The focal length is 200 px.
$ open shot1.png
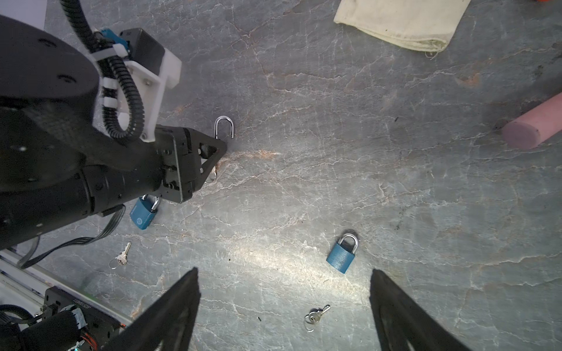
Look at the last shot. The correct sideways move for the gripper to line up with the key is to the left.
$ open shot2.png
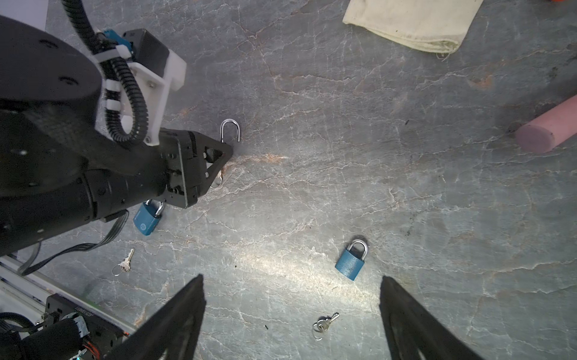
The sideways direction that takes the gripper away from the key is right.
